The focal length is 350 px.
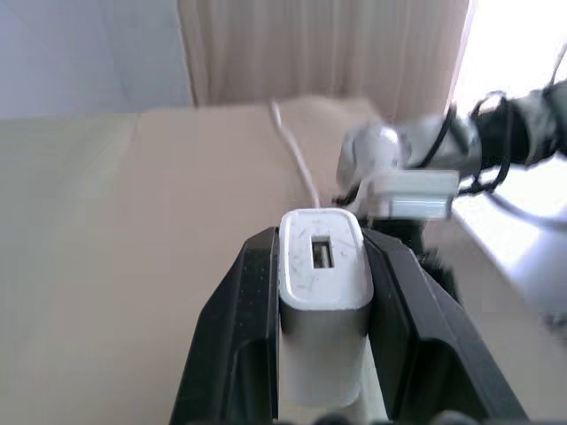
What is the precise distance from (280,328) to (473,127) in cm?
27.5

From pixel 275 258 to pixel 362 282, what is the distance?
2.1 cm

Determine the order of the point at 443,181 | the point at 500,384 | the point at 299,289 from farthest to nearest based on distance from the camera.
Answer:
1. the point at 443,181
2. the point at 299,289
3. the point at 500,384

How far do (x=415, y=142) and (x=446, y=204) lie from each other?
0.124 metres

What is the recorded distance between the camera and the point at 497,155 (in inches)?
11.50

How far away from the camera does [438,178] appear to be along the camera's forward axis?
0.185m

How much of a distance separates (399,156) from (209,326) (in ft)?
0.809

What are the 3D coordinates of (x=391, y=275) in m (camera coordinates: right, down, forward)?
(0.022, 0.013, 0.073)

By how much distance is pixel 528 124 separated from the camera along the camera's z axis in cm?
27.5

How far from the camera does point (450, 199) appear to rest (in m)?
0.187

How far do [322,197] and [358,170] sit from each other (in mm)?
118

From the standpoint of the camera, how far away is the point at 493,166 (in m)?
0.304

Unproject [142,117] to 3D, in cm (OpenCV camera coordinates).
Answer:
(-24.8, -16.9, 61.0)

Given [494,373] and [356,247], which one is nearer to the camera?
[494,373]

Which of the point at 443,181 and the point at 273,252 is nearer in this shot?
the point at 273,252

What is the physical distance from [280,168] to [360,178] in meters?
0.188

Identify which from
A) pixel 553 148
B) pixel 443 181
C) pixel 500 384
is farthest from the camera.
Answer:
pixel 553 148

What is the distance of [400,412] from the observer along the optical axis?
68 mm

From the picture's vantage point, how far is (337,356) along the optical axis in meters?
0.085

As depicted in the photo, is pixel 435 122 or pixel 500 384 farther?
pixel 435 122

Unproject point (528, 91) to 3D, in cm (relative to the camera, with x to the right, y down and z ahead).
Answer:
(20.0, -10.0, 28.4)

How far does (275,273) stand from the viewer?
7.6 cm

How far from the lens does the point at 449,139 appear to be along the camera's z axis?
0.956 feet
